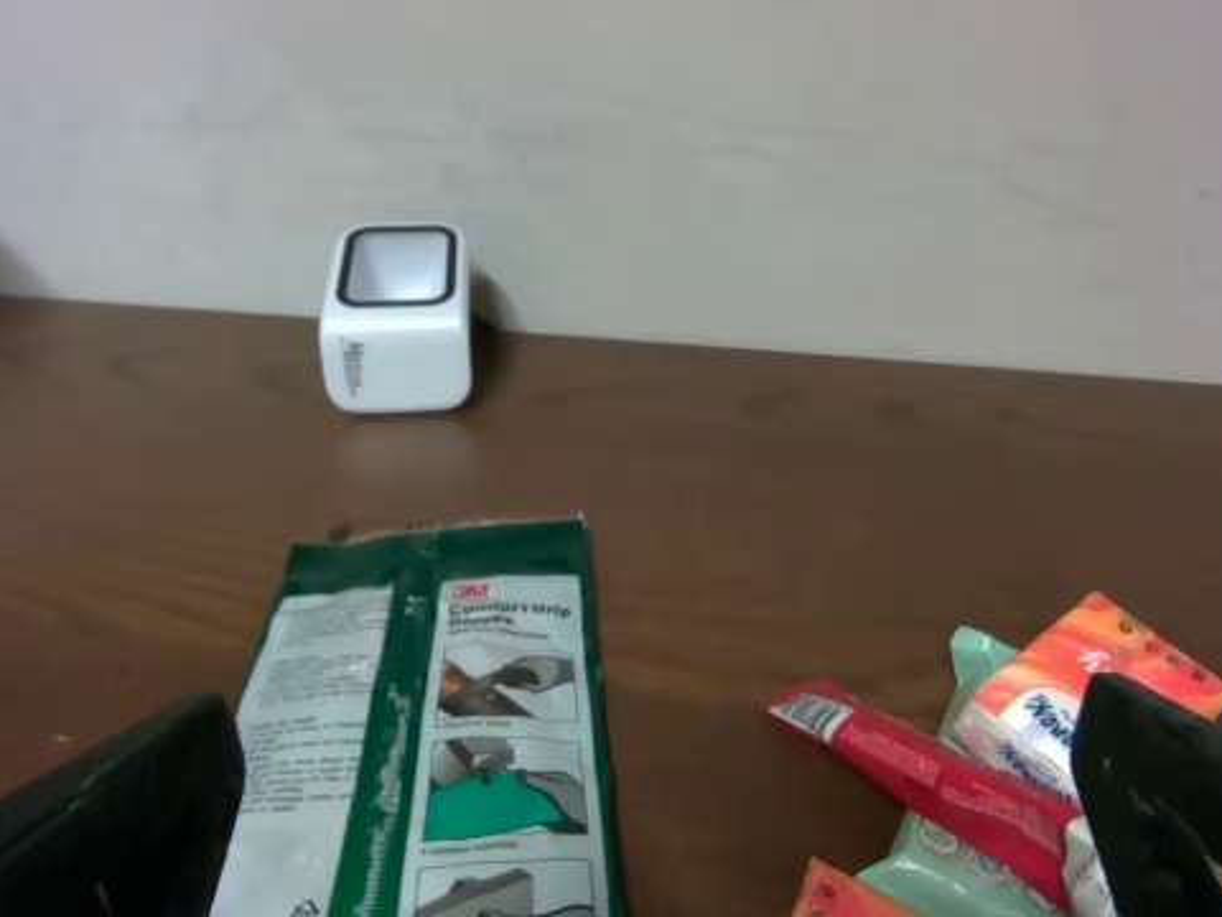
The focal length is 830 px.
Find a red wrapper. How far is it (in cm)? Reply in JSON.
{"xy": [1001, 813], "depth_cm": 24.4}
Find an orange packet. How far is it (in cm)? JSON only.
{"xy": [1014, 724], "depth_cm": 25.4}
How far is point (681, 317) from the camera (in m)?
0.617
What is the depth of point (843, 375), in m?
0.589
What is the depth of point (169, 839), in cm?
8.2
